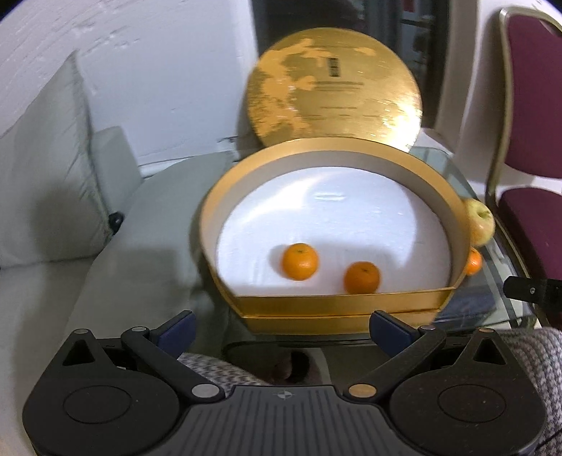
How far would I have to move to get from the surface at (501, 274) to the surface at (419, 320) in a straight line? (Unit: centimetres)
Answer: 22.0 cm
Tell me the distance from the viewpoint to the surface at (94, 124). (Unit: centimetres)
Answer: 55.7 cm
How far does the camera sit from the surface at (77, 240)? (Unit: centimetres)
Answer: 47.3 cm
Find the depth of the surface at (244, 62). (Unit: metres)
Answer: 0.484 m
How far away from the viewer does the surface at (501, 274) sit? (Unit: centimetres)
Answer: 32.9 cm
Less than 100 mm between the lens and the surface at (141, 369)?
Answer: yes
